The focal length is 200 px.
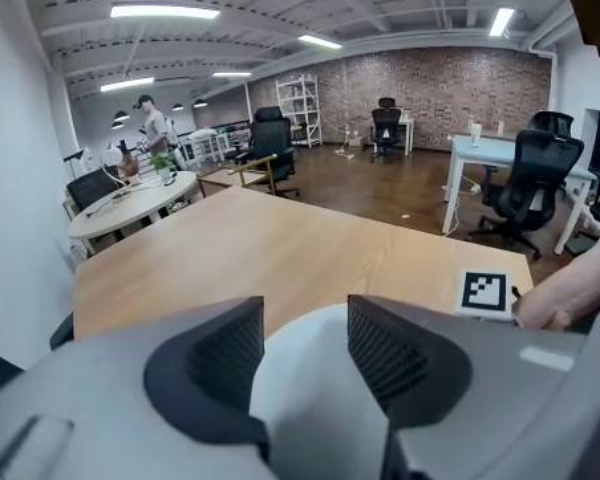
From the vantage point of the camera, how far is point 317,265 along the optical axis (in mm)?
488

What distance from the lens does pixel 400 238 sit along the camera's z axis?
1.701 feet

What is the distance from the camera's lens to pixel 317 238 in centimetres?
57.2

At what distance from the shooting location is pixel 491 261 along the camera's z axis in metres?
0.390

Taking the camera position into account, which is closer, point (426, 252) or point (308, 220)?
point (426, 252)

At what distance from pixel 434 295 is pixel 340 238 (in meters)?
0.284

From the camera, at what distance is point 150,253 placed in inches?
23.62

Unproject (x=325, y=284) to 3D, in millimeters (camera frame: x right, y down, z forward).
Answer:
(56, 99, 438)

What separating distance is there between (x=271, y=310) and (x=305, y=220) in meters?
0.333

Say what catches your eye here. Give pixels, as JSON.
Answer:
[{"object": "kettle", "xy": [311, 401]}]

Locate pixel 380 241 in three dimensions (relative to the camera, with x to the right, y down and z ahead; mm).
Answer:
(217, 10, 518)

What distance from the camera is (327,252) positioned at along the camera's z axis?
51.9 cm

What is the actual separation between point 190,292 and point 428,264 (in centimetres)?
57.1

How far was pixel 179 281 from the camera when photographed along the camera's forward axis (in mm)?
491

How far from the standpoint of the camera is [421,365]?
0.216 feet

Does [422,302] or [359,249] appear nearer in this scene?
[422,302]

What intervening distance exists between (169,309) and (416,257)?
0.595 metres
